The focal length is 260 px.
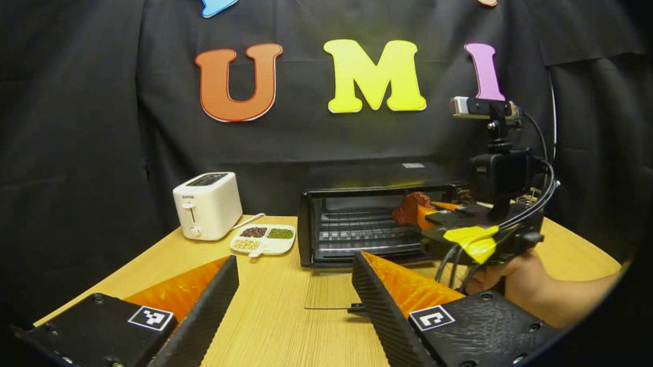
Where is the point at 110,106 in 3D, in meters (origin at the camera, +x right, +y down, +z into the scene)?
(-0.667, -0.248, 0.524)

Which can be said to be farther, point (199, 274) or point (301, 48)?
point (301, 48)

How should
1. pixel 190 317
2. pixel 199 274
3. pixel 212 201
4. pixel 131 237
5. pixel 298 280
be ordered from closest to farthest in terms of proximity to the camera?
pixel 190 317
pixel 199 274
pixel 298 280
pixel 212 201
pixel 131 237

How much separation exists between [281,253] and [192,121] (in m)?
0.568

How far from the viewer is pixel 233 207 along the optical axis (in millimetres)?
672

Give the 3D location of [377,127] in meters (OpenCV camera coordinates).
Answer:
(0.171, -0.204, 0.788)

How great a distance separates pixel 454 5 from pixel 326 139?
0.837 meters

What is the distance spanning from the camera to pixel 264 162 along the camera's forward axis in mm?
789

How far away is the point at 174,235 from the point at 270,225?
26.9 centimetres

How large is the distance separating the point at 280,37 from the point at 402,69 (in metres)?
0.439

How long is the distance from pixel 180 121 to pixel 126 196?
1.144 feet

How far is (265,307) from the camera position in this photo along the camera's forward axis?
374mm

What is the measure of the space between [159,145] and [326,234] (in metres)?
0.678

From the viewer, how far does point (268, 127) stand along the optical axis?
2.521 ft

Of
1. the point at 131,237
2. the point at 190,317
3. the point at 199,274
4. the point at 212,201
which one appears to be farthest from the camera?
the point at 131,237

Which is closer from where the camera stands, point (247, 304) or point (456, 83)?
point (247, 304)

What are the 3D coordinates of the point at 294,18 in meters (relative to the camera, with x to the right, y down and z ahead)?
(-0.095, -0.640, 0.679)

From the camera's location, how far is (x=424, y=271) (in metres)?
0.453

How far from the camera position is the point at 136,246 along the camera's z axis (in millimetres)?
662

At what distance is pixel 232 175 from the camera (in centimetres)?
67.9

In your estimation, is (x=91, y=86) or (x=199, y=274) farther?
(x=91, y=86)

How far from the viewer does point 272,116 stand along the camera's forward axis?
0.762 meters

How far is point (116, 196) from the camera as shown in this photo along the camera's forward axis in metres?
0.588
